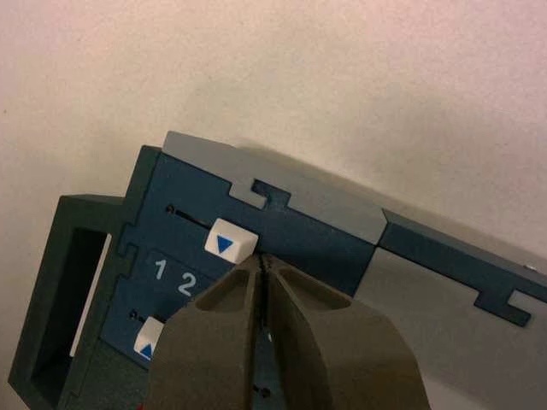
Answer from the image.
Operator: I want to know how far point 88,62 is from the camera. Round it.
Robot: 27 cm
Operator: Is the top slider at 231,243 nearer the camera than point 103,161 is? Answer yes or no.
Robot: yes
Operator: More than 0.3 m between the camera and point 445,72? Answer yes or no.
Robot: no
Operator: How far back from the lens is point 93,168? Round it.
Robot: 27 cm
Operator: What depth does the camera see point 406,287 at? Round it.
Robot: 14 cm
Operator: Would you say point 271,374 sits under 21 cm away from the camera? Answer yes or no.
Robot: yes
